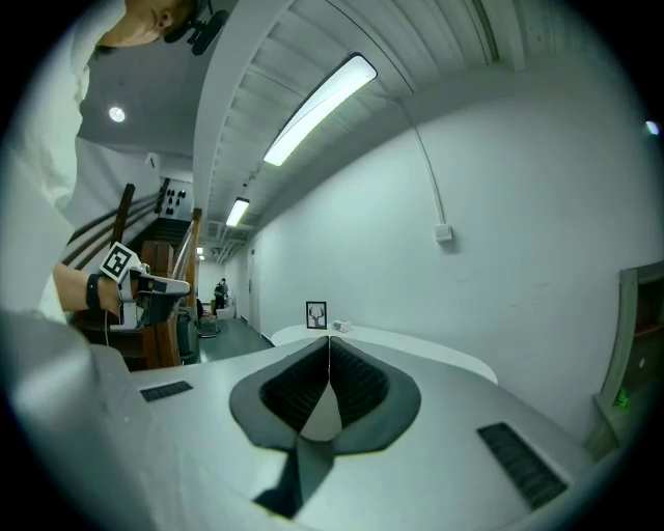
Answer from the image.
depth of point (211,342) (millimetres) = 2183
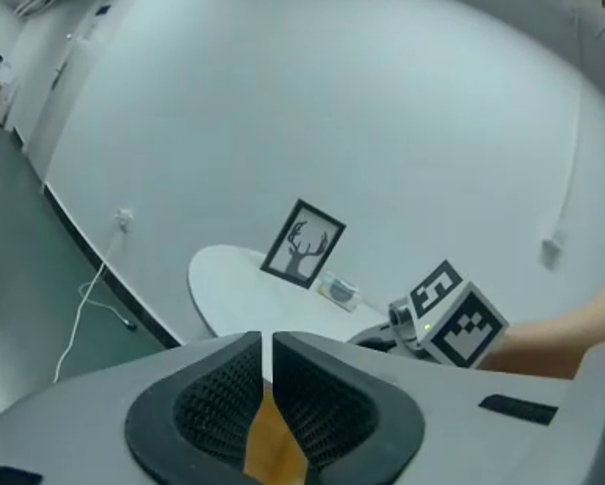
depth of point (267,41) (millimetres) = 892
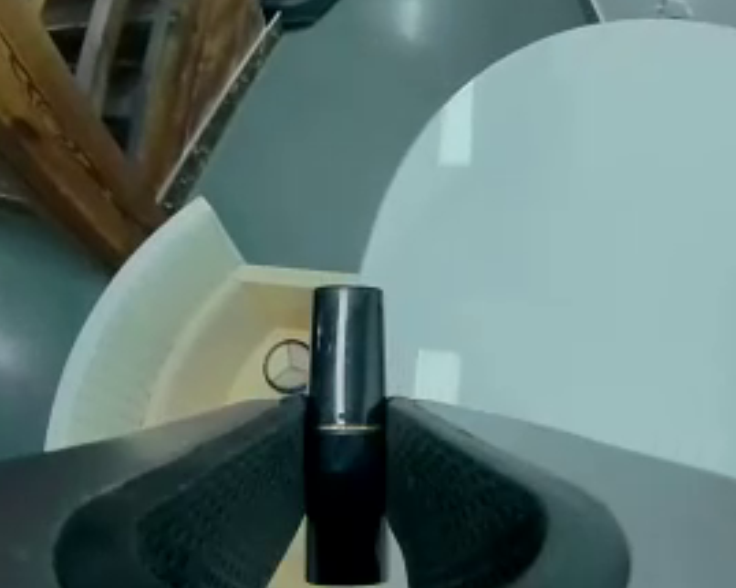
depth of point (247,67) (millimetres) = 1279
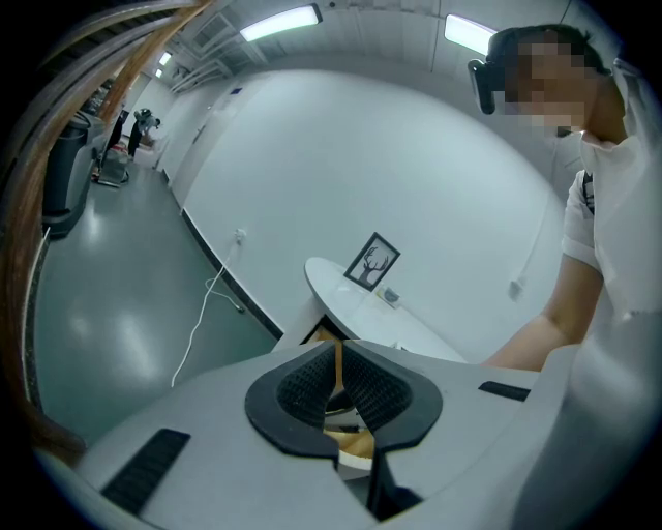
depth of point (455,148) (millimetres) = 714
